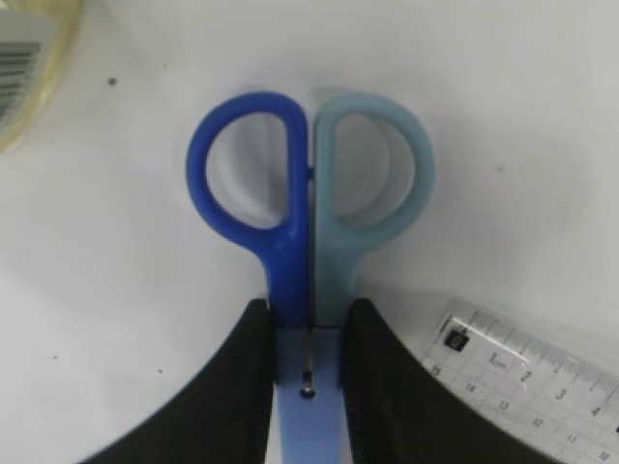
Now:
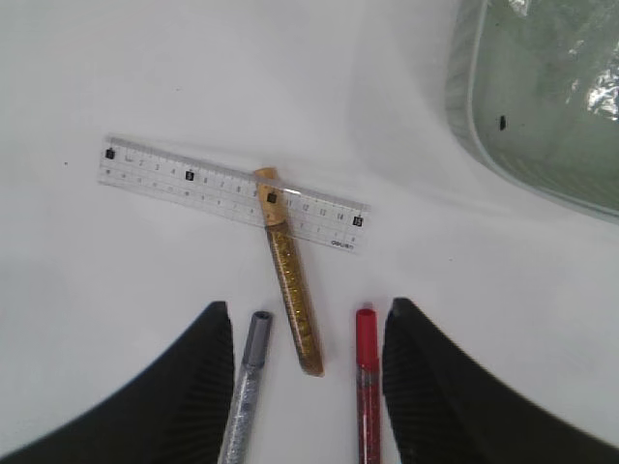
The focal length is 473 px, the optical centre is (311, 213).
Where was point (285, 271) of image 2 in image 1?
out of view
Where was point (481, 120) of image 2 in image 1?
out of view
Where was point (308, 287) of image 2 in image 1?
out of view
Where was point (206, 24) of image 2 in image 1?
out of view
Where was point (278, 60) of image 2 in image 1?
out of view
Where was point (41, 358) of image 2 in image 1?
out of view
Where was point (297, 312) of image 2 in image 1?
out of view
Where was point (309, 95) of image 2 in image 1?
out of view
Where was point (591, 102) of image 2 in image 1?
out of view
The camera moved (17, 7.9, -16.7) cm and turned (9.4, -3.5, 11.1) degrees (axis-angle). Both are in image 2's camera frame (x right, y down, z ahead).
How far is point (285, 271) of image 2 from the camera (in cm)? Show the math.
In image 1: out of view, so can't triangulate
Estimated depth ≈ 27.3 cm
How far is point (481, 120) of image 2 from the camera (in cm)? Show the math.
In image 1: out of view, so can't triangulate
Estimated depth ≈ 26.4 cm
